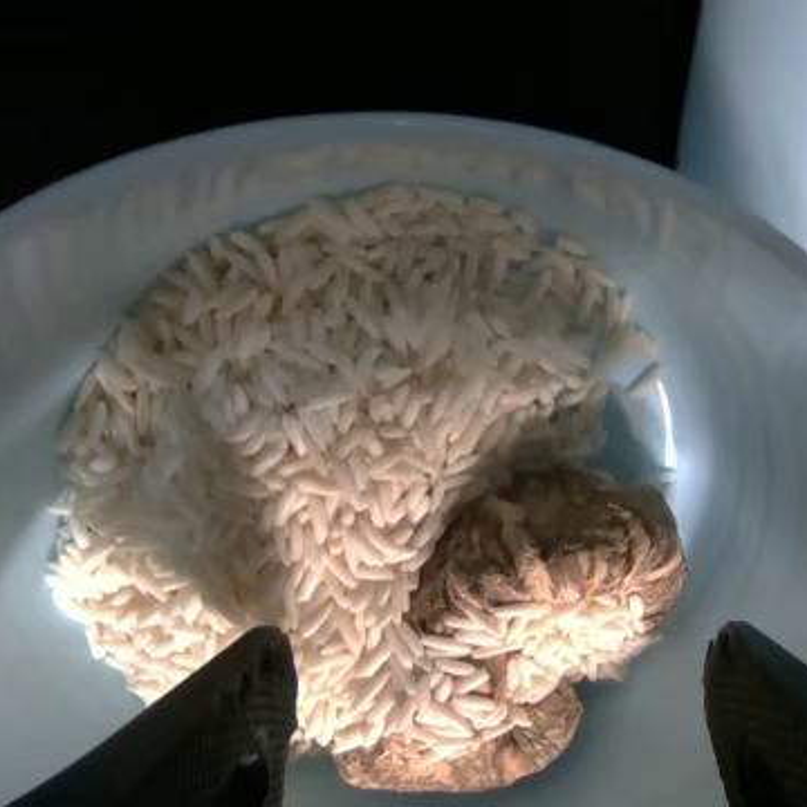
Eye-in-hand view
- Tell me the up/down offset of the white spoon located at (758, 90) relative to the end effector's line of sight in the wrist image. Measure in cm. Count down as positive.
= -6.8
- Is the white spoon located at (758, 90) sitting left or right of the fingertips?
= right
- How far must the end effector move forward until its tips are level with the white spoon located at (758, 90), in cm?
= 3.0
